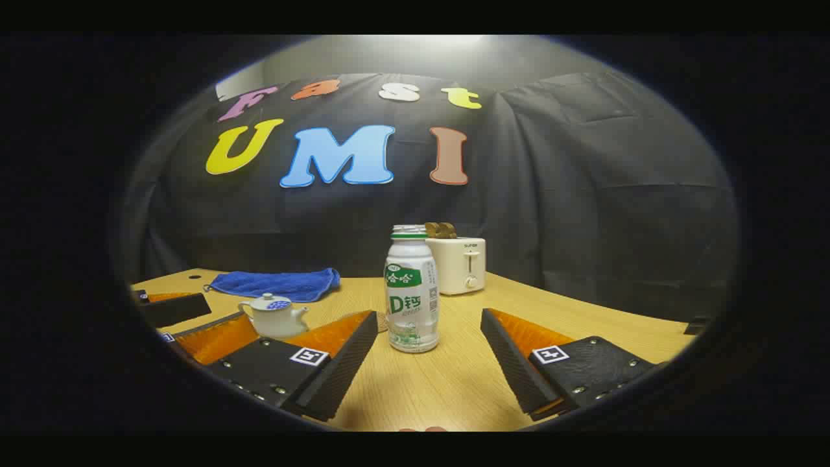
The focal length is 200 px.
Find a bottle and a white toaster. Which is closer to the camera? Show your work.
Bottle: at (410, 271), depth ≈ 21.3 cm
White toaster: at (459, 253), depth ≈ 43.7 cm
Comparison: 21.3 < 43.7
Answer: bottle
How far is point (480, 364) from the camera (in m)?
0.193
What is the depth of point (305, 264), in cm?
54.1
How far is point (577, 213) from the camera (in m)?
0.487
